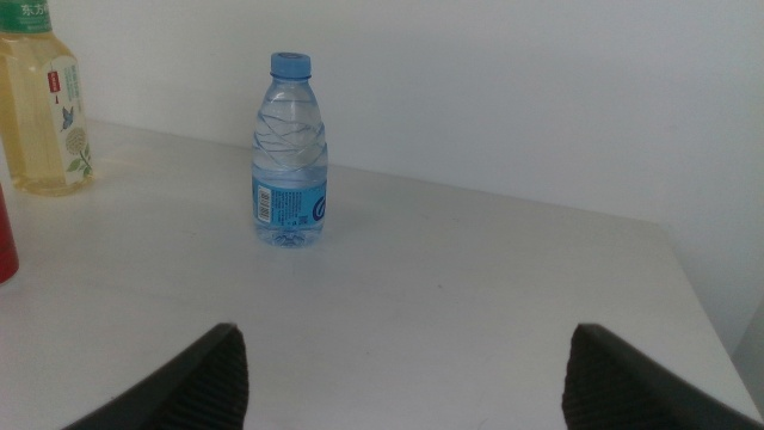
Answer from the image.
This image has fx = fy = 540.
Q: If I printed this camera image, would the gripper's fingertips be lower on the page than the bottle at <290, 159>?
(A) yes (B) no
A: (A)
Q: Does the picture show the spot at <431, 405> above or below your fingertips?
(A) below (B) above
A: (A)
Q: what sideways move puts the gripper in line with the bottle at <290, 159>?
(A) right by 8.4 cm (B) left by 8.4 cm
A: (B)
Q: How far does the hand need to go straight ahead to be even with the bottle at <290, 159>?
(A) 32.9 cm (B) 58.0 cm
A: (A)
